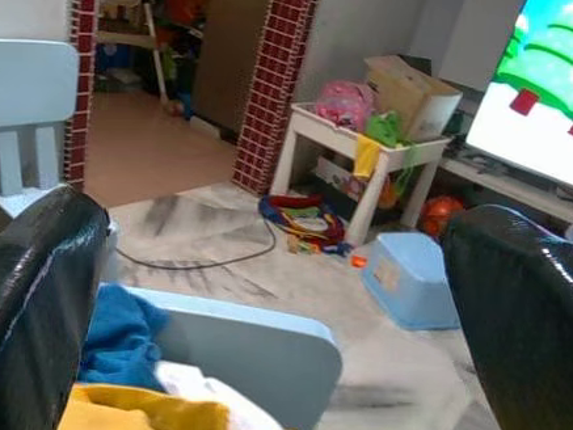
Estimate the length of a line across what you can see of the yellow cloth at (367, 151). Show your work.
Actual size ≈ 14.4 cm
Opposite edges: (364, 179), (369, 137)
Apparent size = √((369 − 364)² + (179 − 137)²) = 42 px
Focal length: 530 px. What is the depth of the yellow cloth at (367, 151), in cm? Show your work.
Depth = focal length × actual size ÷ apparent size = 530 × 14.4 ÷ 42 = 181.7 cm
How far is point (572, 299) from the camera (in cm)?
6.7
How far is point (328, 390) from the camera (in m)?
0.468
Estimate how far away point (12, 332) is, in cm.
6.2
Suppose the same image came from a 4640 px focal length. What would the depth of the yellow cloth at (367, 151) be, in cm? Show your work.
Depth = focal length × actual size ÷ apparent size = 4640 × 14.4 ÷ 42 = 1590.9 cm
